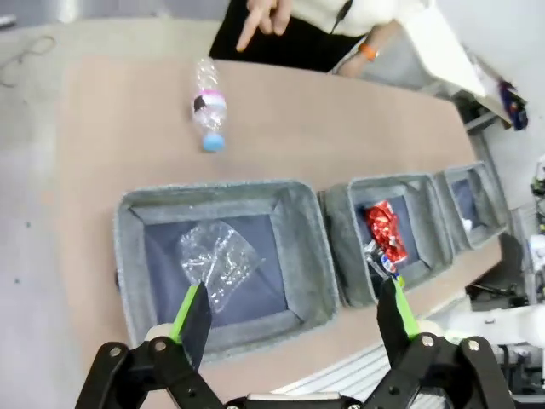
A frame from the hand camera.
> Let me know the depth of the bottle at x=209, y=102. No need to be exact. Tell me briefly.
Maybe 461 millimeters.
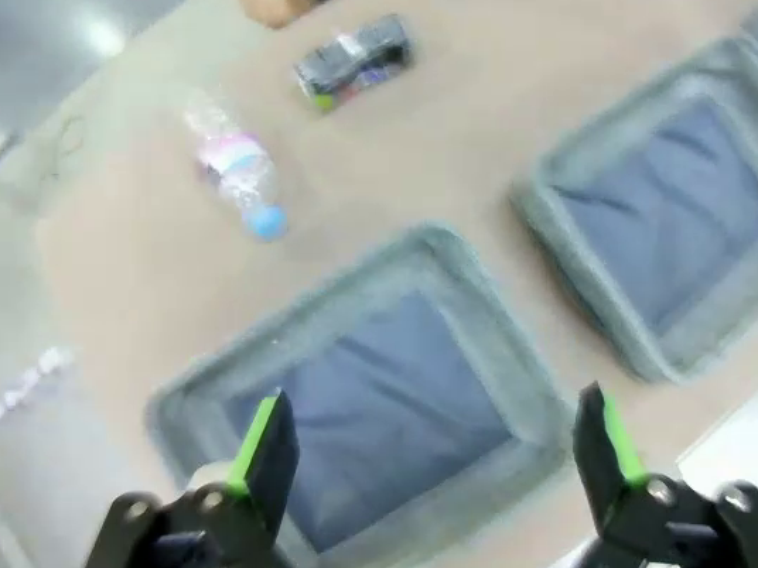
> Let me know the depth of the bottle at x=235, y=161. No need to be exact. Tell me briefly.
Maybe 420 millimeters.
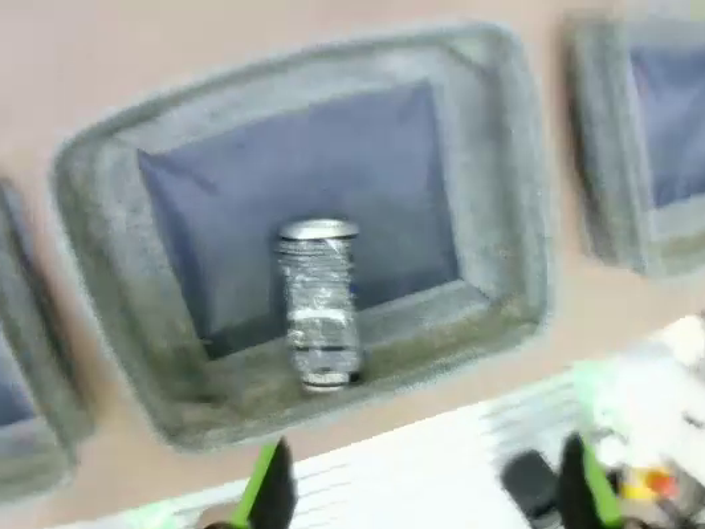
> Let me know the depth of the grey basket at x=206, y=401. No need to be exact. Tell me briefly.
Maybe 342 millimeters.
